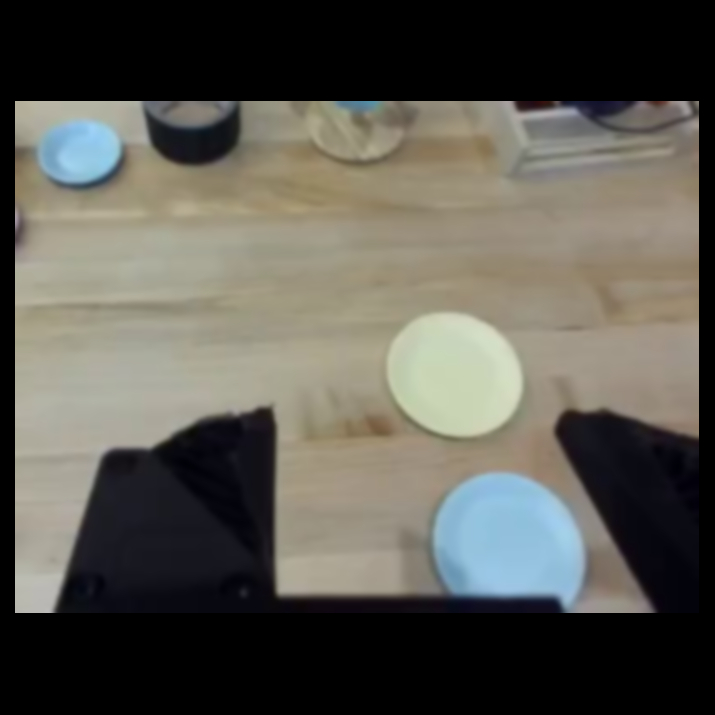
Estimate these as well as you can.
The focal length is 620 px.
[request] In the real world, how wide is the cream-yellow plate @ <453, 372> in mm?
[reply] The cream-yellow plate @ <453, 372> has a width of 118 mm.
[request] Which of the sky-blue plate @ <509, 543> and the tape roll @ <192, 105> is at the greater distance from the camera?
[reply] Of the sky-blue plate @ <509, 543> and the tape roll @ <192, 105>, the camera is farther from the tape roll.
